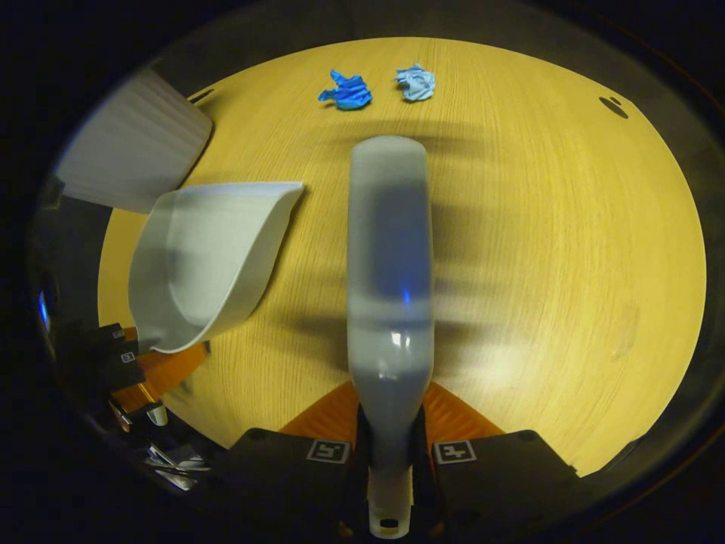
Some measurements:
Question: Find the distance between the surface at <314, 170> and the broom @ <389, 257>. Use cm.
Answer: Looks like 14.3 centimetres.

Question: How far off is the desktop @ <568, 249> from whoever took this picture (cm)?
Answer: 13.2 centimetres from the camera.

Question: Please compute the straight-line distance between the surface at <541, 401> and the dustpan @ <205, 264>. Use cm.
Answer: My estimate is 32.7 centimetres.

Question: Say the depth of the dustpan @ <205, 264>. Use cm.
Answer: The depth is 20.3 centimetres.

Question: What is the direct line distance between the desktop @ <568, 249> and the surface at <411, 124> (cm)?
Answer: My estimate is 17.7 centimetres.

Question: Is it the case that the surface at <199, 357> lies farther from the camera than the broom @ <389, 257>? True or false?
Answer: True

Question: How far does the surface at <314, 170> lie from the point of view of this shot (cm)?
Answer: 18.8 centimetres.

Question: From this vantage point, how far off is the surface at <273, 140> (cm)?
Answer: It's 20.5 centimetres away.

